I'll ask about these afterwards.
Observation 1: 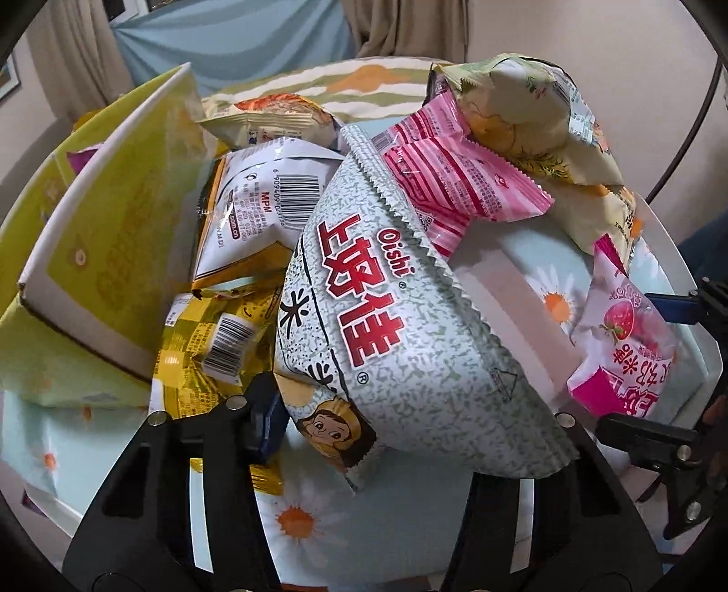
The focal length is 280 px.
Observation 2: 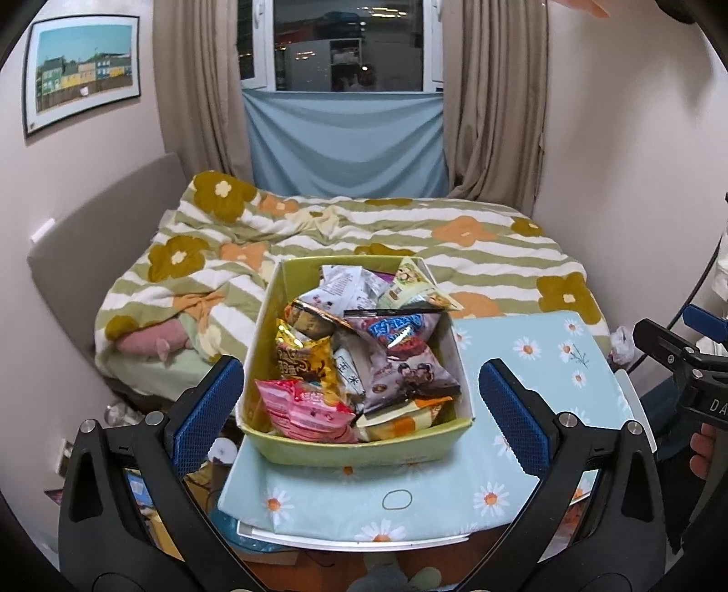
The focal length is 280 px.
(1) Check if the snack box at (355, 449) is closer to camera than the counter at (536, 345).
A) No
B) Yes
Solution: B) Yes
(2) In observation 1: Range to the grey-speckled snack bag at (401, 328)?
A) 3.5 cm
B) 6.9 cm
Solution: B) 6.9 cm
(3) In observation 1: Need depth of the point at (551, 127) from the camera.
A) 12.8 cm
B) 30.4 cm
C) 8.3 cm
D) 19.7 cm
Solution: A) 12.8 cm
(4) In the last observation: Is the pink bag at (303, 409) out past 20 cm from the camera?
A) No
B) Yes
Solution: B) Yes
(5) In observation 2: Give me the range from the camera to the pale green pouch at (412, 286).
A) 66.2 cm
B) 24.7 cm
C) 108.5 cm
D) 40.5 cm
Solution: D) 40.5 cm
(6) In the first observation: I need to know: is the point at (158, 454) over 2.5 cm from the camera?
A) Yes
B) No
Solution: A) Yes
